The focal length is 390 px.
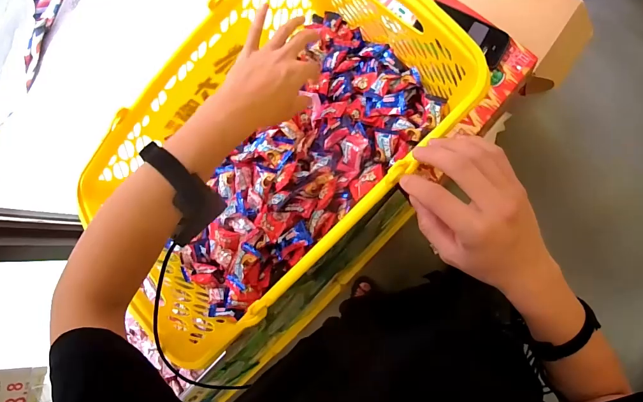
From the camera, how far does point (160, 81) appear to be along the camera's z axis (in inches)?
17.32

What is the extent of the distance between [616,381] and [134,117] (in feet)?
2.127

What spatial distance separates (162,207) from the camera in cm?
33.0

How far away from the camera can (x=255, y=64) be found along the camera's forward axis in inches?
15.48

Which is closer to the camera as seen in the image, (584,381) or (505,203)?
(505,203)

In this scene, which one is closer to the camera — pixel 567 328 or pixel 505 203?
pixel 505 203

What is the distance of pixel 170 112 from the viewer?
0.496 m

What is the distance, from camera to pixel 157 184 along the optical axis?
1.077 feet

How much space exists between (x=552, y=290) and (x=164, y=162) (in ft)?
1.222

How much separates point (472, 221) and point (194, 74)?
0.389 metres

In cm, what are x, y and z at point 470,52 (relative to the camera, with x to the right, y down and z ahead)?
(13.4, -13.7, 32.1)

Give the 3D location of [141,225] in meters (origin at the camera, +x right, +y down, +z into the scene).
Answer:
(-0.159, 0.021, 0.317)

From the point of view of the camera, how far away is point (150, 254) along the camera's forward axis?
1.099 ft

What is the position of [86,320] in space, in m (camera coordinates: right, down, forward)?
(-0.195, 0.097, 0.267)

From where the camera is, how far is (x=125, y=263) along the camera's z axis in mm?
307

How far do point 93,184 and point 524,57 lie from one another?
2.209ft

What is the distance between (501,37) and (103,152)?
2.015ft

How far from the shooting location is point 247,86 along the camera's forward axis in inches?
14.85

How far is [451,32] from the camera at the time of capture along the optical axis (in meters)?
0.327

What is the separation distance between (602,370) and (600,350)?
22 millimetres
